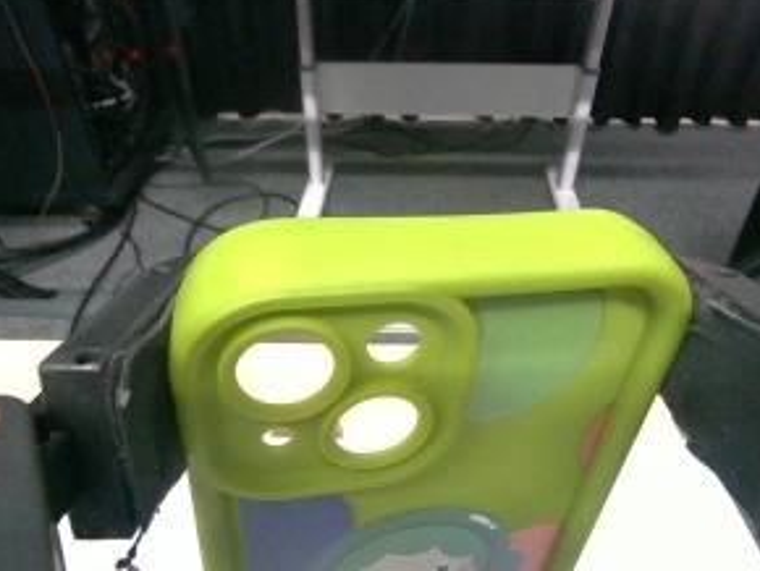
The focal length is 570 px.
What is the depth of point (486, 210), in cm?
171.0
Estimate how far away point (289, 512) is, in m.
0.09
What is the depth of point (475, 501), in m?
0.09
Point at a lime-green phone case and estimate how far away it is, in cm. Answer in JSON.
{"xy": [418, 454], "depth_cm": 8.4}
